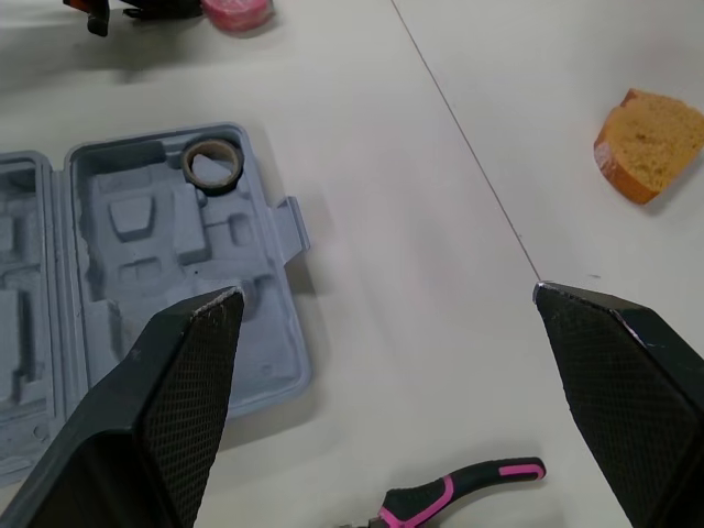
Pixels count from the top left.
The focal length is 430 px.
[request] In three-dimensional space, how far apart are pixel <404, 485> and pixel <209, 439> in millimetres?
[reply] 205 millimetres
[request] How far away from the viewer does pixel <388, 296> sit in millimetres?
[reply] 298 millimetres
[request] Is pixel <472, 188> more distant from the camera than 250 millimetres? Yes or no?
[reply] yes
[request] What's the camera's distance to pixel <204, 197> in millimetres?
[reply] 296 millimetres
